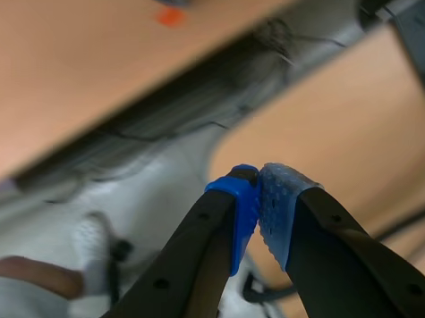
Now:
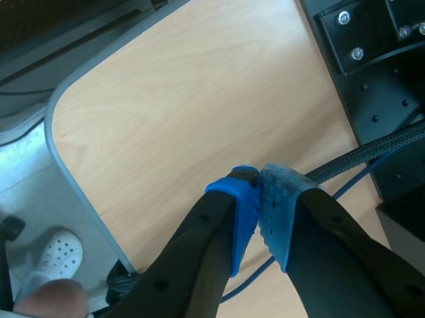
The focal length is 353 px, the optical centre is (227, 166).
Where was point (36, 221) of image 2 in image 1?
[142, 244]
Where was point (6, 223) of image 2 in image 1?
[118, 246]
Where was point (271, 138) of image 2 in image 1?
[387, 178]
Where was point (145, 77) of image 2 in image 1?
[282, 130]
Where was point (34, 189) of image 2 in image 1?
[142, 217]
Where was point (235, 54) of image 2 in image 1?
[356, 109]
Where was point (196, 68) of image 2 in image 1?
[323, 122]
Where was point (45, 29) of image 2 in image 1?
[184, 88]
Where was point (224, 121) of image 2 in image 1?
[345, 164]
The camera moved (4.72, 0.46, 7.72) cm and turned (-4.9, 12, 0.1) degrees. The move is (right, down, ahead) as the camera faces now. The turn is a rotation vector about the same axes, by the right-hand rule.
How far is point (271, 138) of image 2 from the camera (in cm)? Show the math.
In image 1: (387, 178)
Lens distortion: small
Corrected for the turn = (387, 178) rotated by (4.9, -12, -0.1) degrees = (305, 148)
Parallax in x = 305 - 271 = 34 px
Pixels from centre = 305 - 227 = 78 px
Depth = (focal length * move right - pixels from centre * move ahead) / parallax = (353 * 4.72 - 78 * 7.72) / 34 = (1666.16 - 602.16) / 34 = 1064 / 34 = 31.3 cm
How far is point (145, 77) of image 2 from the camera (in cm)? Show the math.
In image 1: (282, 130)
Lens distortion: small
Corrected for the turn = (282, 130) rotated by (4.9, -12, -0.1) degrees = (208, 100)
Parallax in x = 208 - 145 = 63 px
Pixels from centre = 208 - 227 = -19 px
Depth = (focal length * move right - pixels from centre * move ahead) / parallax = (353 * 4.72 - (-19) * 7.72) / 63 = (1666.16 - (-146.68)) / 63 = 1812.84 / 63 = 28.8 cm
